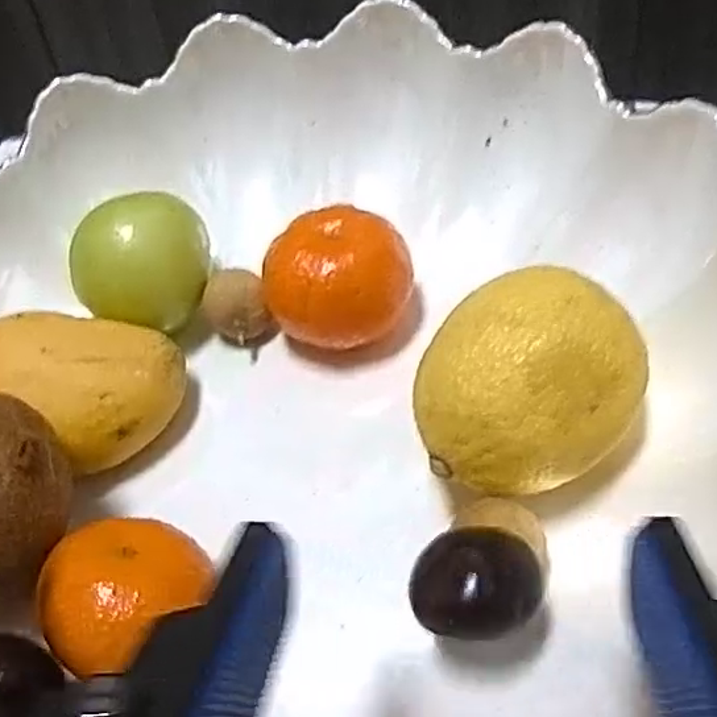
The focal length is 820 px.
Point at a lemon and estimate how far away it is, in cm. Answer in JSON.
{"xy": [529, 378], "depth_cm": 18.8}
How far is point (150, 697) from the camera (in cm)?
8.0
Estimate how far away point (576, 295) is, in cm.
19.7
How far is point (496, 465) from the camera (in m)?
0.193
